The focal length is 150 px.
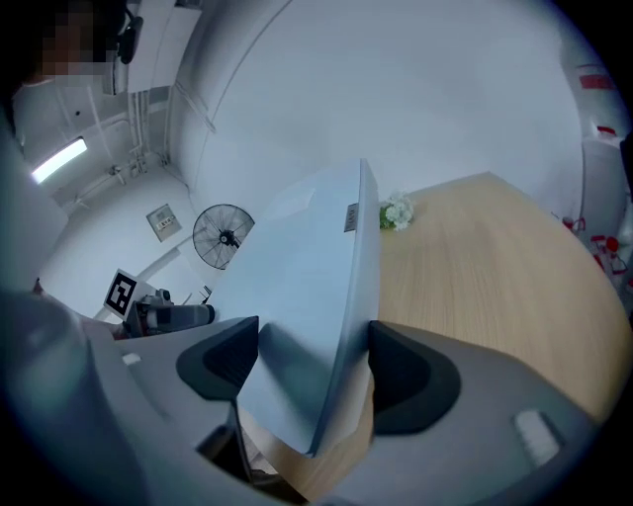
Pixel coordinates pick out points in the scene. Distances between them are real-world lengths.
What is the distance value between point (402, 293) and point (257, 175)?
4.384 ft

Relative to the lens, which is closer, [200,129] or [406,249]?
[406,249]

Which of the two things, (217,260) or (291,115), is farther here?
(217,260)

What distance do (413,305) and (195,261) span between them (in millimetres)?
3273

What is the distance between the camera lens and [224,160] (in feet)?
4.228

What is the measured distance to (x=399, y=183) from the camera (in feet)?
2.198

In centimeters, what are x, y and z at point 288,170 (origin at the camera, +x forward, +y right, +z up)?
(98.5, -18.2, 56.4)

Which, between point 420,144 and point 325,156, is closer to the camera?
point 420,144

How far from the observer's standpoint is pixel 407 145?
54.6 cm

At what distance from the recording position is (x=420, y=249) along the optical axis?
0.315 m

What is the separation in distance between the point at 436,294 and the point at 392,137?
28.39 inches

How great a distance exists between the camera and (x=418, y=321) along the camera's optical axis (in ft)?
0.623

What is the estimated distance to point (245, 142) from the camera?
1.024 metres

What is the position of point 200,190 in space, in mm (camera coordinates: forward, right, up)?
(1999, -1846, 968)

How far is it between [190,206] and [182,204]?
0.531ft

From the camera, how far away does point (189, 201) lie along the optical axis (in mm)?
2341

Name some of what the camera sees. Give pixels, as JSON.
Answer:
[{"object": "folder", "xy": [308, 327]}]

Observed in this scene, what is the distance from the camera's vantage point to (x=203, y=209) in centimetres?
232.9
